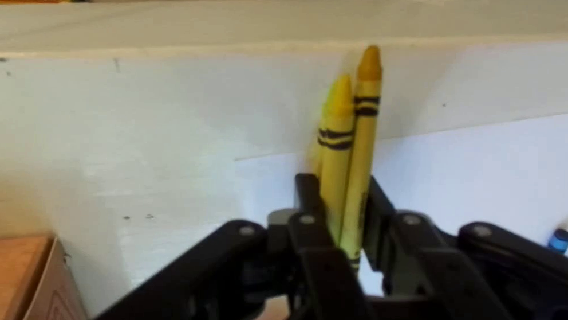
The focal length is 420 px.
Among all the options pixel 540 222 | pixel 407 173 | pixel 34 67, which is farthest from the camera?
pixel 540 222

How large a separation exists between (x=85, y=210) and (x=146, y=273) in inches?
1.77

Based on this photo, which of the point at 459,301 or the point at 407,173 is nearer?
the point at 459,301

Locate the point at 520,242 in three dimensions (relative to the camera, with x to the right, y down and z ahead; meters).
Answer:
(0.064, 0.023, 0.119)

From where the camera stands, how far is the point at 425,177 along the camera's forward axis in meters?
0.186

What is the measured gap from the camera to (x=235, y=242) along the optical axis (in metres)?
0.113

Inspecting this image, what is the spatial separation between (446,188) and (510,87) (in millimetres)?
50

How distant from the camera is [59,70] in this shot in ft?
0.432

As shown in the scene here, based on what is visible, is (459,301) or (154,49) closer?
(459,301)

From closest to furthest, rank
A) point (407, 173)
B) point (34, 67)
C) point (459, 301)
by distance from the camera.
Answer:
point (459, 301) < point (34, 67) < point (407, 173)

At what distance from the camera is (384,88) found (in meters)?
0.157

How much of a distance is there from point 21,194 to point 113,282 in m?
0.061

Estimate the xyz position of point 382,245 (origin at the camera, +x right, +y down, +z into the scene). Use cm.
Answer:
(3.0, 2.6, 13.2)

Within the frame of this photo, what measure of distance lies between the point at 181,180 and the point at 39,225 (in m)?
0.062

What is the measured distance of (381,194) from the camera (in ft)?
0.486

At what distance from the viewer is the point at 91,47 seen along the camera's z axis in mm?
133

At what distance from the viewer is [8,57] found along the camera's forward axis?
127 mm

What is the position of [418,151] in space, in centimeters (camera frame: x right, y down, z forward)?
(5.5, -0.3, 17.7)

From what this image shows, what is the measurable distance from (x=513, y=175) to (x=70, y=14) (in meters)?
0.199

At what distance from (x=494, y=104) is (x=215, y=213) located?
0.392 ft

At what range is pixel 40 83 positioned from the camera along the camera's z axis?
0.133 m

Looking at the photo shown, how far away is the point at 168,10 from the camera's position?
0.170m

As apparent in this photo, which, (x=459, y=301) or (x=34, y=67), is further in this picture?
(x=34, y=67)
